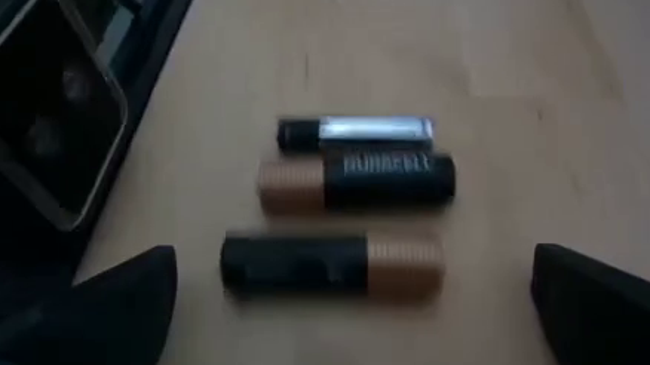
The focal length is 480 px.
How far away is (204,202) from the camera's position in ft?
0.428

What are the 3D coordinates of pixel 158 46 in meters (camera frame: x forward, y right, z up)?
(0.171, -0.060, 0.049)

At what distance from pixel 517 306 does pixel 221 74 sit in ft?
0.373

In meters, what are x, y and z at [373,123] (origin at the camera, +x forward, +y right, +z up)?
(0.131, 0.013, 0.016)

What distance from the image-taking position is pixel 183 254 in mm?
121

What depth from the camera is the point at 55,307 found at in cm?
7.3

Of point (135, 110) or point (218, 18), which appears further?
point (218, 18)

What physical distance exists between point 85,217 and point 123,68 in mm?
63

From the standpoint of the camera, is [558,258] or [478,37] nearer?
[558,258]

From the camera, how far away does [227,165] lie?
13.8cm

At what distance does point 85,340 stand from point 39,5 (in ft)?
0.240

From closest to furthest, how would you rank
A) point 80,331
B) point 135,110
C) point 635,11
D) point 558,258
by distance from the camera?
point 80,331
point 558,258
point 135,110
point 635,11

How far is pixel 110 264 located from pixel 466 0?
153mm

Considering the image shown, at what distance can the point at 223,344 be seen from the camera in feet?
0.348

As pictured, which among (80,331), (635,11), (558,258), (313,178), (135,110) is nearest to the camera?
(80,331)

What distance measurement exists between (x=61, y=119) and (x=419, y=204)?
3.44 inches

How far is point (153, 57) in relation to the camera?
0.548 feet

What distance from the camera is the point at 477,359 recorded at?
0.103 meters

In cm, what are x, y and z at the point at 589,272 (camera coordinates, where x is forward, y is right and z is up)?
(9.0, 4.8, -1.6)

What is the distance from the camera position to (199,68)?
0.165 meters

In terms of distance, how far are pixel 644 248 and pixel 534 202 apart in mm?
26

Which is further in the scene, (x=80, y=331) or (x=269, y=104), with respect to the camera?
(x=269, y=104)

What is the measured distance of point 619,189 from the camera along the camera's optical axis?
0.129 metres
